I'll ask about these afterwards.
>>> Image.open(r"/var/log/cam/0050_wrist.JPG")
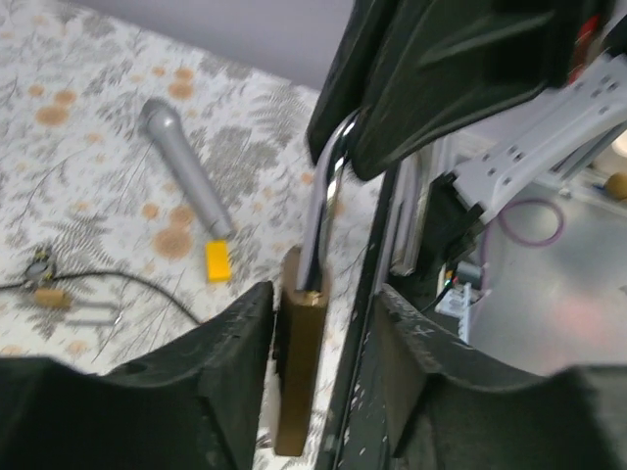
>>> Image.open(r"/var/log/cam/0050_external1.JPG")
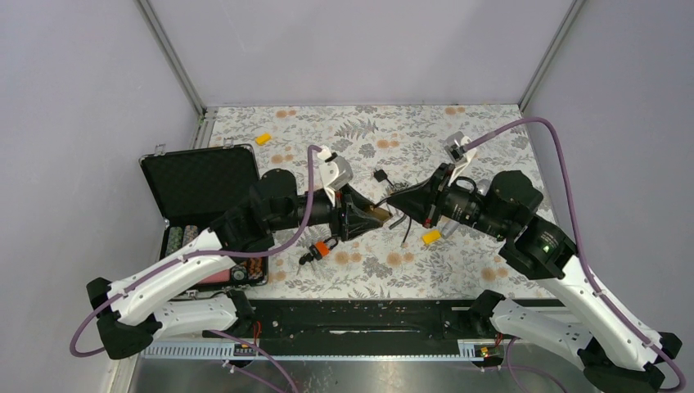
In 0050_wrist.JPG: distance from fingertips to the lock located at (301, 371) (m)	0.033
